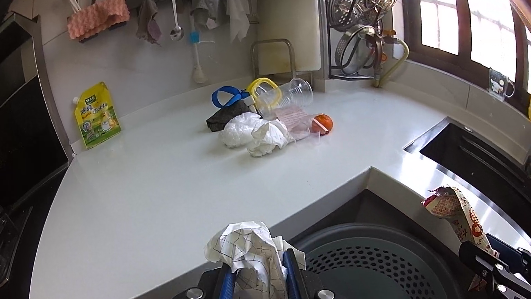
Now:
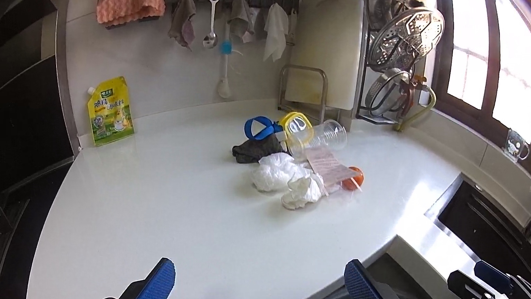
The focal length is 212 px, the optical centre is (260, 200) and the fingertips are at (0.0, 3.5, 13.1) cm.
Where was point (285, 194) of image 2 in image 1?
[250, 144]
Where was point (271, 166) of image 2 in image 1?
[236, 123]
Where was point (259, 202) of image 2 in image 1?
[229, 156]
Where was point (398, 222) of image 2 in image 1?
[374, 156]
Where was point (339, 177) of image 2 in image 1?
[305, 124]
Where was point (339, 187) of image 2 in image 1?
[307, 133]
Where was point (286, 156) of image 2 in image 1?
[252, 114]
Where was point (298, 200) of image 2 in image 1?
[260, 144]
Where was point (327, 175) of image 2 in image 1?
[294, 124]
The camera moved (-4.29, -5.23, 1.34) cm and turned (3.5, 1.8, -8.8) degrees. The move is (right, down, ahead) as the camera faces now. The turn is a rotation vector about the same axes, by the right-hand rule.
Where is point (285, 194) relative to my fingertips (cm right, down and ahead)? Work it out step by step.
In image 1: (250, 144)
Lens distortion: small
Without the rotation = (250, 144) rotated by (-3.5, -1.8, 8.8) degrees = (251, 156)
Disparity in y = 156 − 194 = -38 px
Pixels from centre = 156 − 200 = -44 px
Depth = (focal length × move down − pixels from centre × move ahead) ÷ disparity = (212 × (-5.23) − (-44) × 1.34) ÷ (-38) = (-1108.76 − (-58.96)) ÷ (-38) = -1049.8 ÷ (-38) = 27.6 cm
Right of the camera = (x − centre x) × depth ÷ focal length = (285 − 260) × 27.6 ÷ 212 = 3.3 cm
Down from the camera = (y − centre y) × depth ÷ focal length = (194 − 200) × 27.6 ÷ 212 = -0.8 cm
From the fingertips = (right, down, depth) − fingertips = (3.3, -0.8, 27.6) − (0.0, 3.5, 13.1) = (3.3, -4.3, 14.5) cm
Between the fingers? no
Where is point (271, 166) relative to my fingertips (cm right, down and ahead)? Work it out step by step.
In image 1: (236, 123)
Lens distortion: too large to triangulate
Estimated depth ≈ 28.7 cm
Right of the camera = (x − centre x) × depth ÷ focal length = (271 − 260) × 28.7 ÷ 212 = 1.5 cm
Down from the camera = (y − centre y) × depth ÷ focal length = (166 − 200) × 28.7 ÷ 212 = -4.6 cm
From the fingertips = (right, down, depth) − fingertips = (1.5, -4.6, 28.7) − (0.0, 3.5, 13.1) = (1.5, -8.1, 15.6) cm
Between the fingers? no
